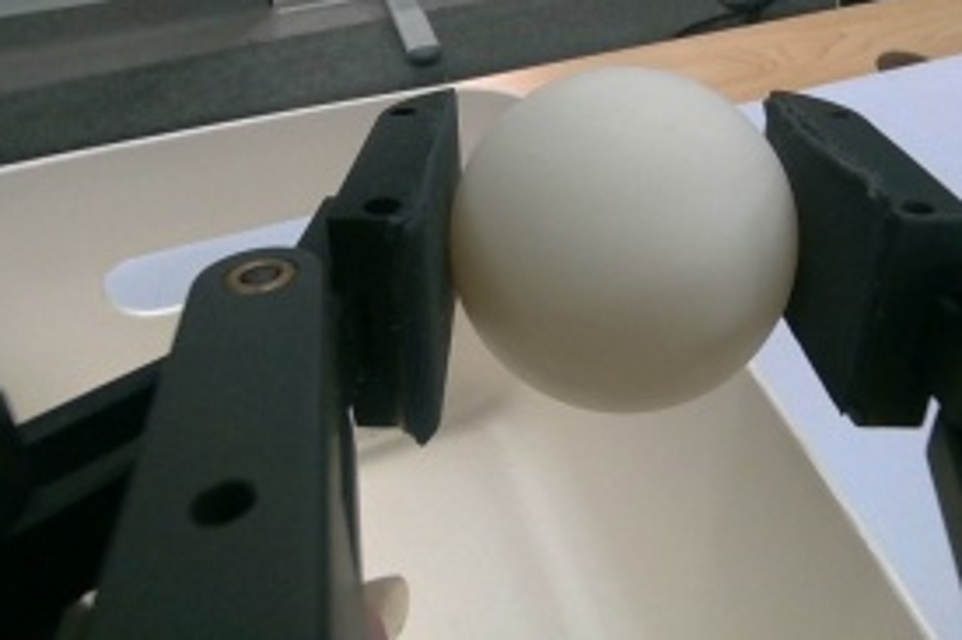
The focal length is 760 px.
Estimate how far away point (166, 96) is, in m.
1.522
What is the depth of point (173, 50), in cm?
162.7
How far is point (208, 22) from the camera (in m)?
1.707
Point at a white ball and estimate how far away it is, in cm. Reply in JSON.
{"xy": [620, 232], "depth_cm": 9.3}
